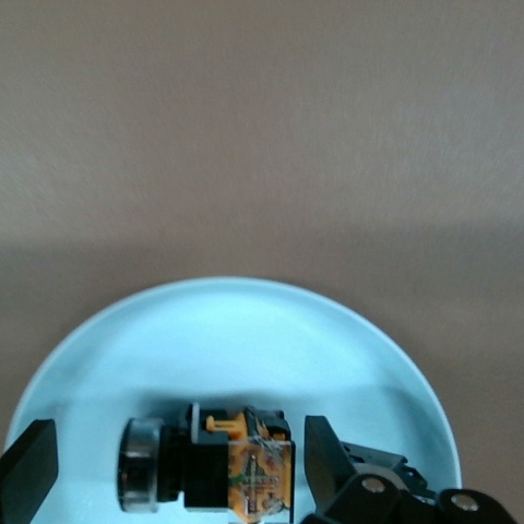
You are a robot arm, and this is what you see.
Query: With respect to the gripper, is the blue plate near column 231, row 343 located on the left or on the right? Tell me briefly.
Result: Should be right.
Query: Using the camera on my hand, how far up or down is the blue plate near column 231, row 343 from where I point? Tell me briefly.
Result: 29 mm up in the tool frame.
Query: Please estimate how far the blue plate near column 231, row 343 lies ahead of the gripper tips along its pointing axis. Tell me briefly.
Result: The blue plate near column 231, row 343: 16 mm.
